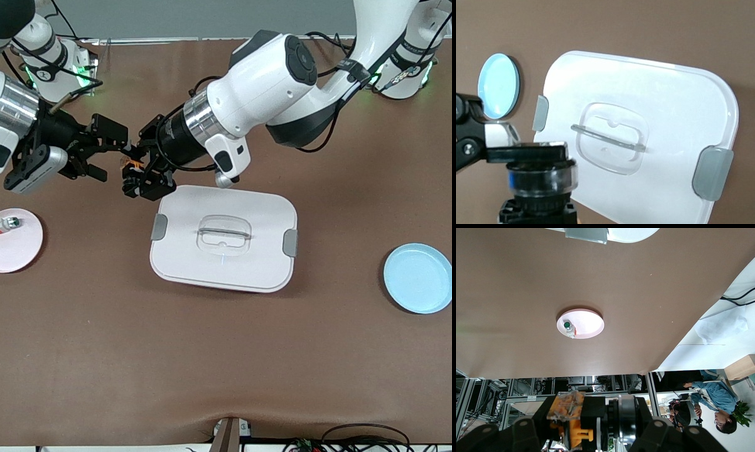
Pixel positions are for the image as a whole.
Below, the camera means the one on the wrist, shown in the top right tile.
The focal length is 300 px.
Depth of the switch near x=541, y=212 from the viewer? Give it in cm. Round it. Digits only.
13
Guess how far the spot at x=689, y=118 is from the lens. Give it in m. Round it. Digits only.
0.38
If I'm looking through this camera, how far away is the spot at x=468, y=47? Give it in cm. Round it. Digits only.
98
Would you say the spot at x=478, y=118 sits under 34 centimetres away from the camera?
Yes.
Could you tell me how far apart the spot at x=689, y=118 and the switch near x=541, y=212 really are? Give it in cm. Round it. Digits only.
28
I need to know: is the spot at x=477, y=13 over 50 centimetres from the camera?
Yes.
